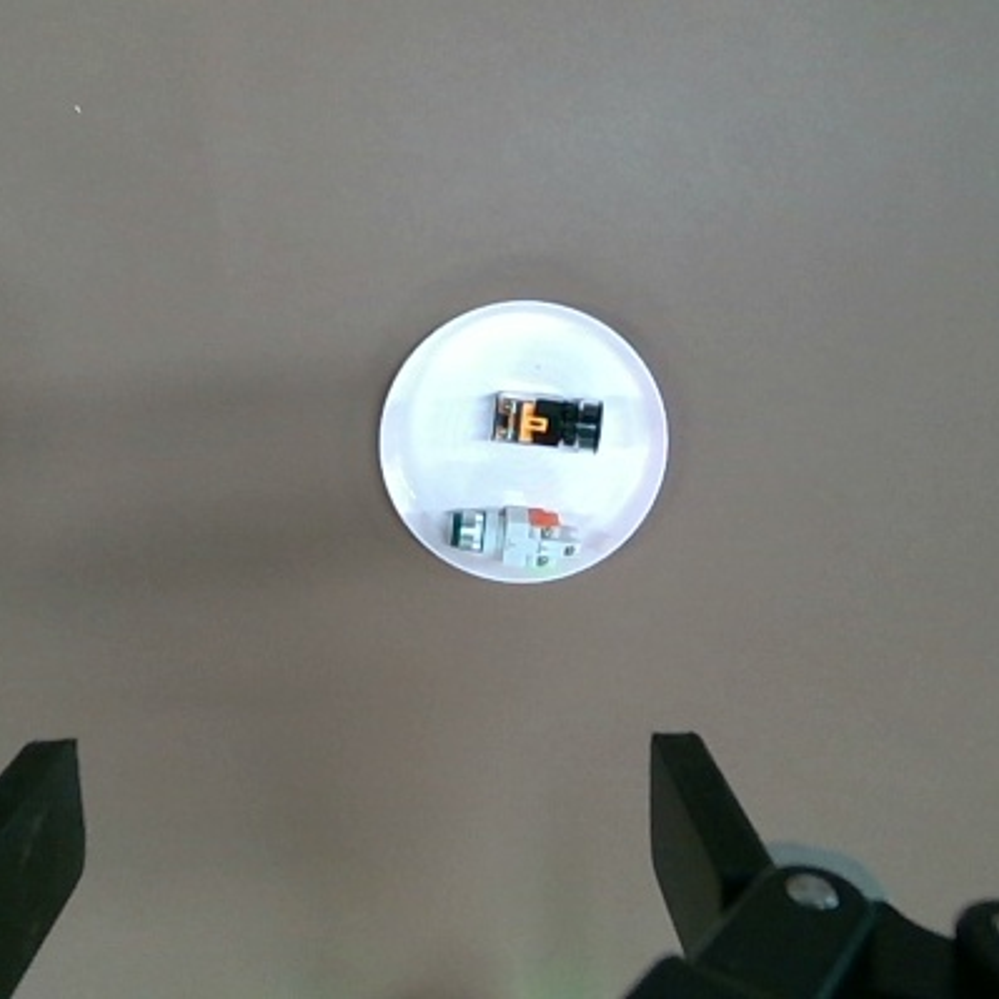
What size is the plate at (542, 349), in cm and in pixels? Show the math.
Physical size: about 18.6 cm
Edge pixels: (379, 441), (667, 441)
Apparent size = 667 - 379 = 288 px
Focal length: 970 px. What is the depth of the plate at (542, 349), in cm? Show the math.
Depth = focal length * physical size / apparent size = 970 * 18.6 / 288 = 62.6 cm
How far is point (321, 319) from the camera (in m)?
0.633
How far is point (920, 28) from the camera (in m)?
0.591
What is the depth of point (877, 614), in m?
0.652
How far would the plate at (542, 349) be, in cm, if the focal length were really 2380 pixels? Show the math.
Depth = focal length * physical size / apparent size = 2380 * 18.6 / 288 = 153.7 cm
